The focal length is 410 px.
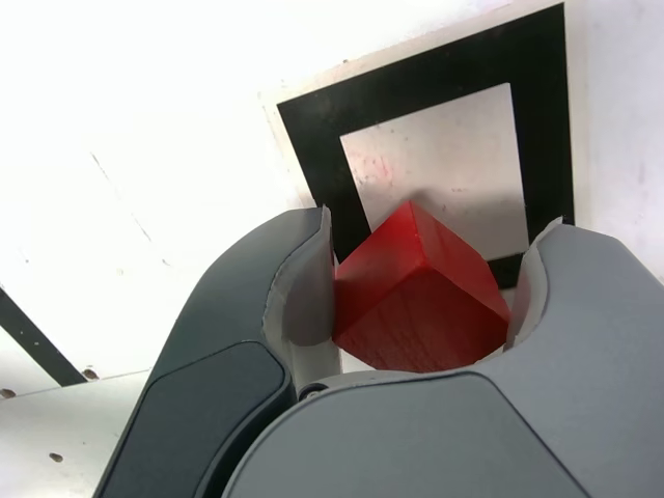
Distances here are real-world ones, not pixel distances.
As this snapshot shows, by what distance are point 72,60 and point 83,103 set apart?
0.58 inches

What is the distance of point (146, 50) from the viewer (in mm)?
141

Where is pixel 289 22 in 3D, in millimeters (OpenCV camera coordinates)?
(-13, -75, 133)

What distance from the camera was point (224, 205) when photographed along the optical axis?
17.0 centimetres

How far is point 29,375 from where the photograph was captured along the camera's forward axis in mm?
238

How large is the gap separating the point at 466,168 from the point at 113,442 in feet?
0.911

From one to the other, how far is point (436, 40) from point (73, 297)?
0.662 feet

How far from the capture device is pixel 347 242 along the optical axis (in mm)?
174

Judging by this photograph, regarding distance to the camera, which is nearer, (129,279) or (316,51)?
(316,51)

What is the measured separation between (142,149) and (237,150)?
3.8 cm

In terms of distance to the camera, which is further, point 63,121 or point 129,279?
point 129,279

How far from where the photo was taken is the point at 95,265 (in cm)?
19.1

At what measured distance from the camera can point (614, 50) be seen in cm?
13.0

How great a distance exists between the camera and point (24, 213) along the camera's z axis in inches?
7.07

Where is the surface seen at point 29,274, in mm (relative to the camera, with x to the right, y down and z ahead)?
(-148, 12, 198)

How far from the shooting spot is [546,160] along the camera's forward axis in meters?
0.149

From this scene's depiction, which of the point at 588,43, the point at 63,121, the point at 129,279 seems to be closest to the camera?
the point at 588,43
